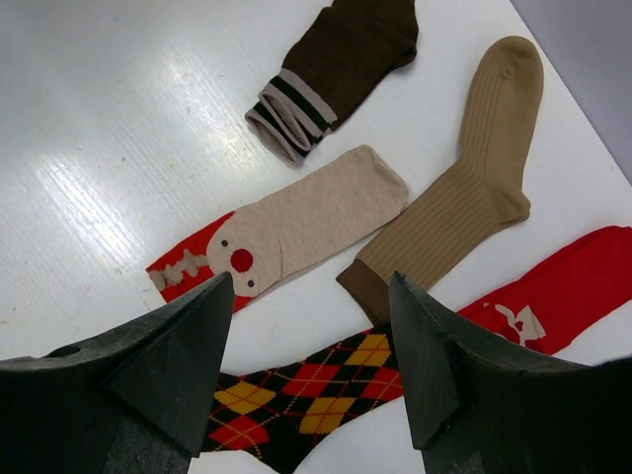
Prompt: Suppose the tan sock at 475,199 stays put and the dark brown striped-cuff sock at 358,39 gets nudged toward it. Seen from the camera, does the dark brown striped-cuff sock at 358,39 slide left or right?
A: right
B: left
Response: A

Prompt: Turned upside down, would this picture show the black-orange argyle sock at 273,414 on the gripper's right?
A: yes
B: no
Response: A

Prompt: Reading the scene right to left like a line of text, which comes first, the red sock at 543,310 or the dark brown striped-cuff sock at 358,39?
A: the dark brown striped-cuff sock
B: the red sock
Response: B

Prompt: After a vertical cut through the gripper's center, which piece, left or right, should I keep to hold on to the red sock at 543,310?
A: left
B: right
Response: B

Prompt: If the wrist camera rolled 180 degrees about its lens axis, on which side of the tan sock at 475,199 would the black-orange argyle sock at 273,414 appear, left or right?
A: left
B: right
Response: B

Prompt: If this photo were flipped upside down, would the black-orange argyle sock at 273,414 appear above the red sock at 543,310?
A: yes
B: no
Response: A

